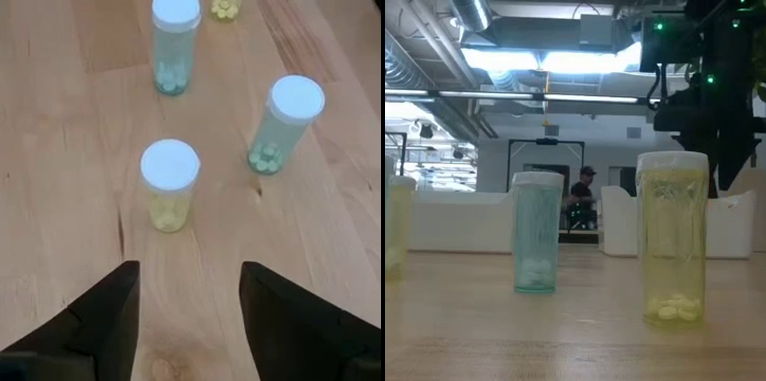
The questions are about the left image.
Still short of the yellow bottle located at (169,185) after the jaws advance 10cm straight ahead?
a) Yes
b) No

b)

